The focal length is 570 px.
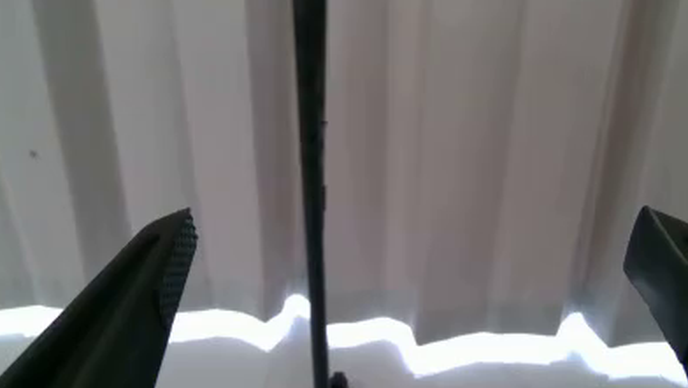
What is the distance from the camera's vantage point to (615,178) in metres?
1.08

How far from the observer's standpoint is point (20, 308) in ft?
4.26

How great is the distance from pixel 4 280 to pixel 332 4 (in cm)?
94.3

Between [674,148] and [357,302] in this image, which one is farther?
[357,302]

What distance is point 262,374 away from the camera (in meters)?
1.11

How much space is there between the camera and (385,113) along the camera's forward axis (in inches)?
44.10

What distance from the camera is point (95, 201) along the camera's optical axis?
122.3 centimetres

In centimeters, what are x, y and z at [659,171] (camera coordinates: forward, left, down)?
(104.5, -58.4, -4.2)

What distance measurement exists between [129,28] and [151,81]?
0.10 metres

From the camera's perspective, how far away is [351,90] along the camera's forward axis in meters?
1.10

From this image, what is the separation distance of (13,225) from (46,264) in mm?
105

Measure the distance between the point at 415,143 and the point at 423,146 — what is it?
0.02 m

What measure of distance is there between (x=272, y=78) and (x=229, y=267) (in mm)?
418

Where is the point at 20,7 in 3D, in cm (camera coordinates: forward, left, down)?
(105.9, 57.0, -32.6)

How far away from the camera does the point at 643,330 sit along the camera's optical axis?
1.16 m

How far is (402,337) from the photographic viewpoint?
3.961 ft

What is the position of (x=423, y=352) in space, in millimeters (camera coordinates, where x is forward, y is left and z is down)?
(1169, -166, 330)

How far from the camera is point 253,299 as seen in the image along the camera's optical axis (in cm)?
126.4

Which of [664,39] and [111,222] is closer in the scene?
[664,39]

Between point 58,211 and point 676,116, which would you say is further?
point 58,211

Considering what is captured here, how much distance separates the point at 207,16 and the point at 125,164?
0.36 metres
